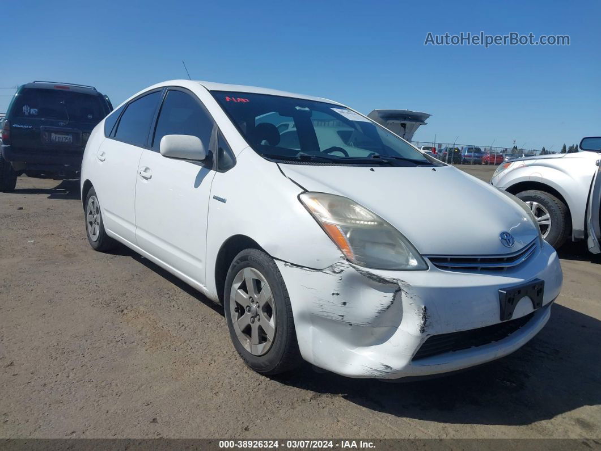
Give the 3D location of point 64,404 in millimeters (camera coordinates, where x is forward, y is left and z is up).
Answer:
(2381, 1146, -866)

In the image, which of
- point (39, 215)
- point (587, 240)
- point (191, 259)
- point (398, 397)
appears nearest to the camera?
point (398, 397)

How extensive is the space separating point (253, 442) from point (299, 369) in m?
0.68

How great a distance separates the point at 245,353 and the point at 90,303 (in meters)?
1.55

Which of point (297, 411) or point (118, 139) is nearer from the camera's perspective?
point (297, 411)

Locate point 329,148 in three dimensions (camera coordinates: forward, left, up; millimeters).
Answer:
(3457, -202, 539)

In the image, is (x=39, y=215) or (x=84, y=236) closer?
(x=84, y=236)

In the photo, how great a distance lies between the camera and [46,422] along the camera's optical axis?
2.23 m

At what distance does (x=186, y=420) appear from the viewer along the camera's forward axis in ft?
7.54

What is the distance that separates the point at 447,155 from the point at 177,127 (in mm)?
35593

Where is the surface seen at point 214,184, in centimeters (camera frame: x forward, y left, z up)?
(299, 52, 25)

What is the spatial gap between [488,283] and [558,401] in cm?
87

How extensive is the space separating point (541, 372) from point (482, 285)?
3.39 ft

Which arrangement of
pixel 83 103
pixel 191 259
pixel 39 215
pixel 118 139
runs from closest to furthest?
pixel 191 259
pixel 118 139
pixel 39 215
pixel 83 103

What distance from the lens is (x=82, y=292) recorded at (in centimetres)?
386

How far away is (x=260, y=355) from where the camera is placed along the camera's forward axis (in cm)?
263

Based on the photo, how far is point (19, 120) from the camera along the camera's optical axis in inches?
318

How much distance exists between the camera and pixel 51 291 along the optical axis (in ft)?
12.6

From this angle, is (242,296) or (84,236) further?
(84,236)

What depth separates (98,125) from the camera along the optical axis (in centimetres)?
528

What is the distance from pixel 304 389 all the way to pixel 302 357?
0.82 ft

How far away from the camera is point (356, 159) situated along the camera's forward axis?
3170mm

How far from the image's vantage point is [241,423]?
2.29 metres
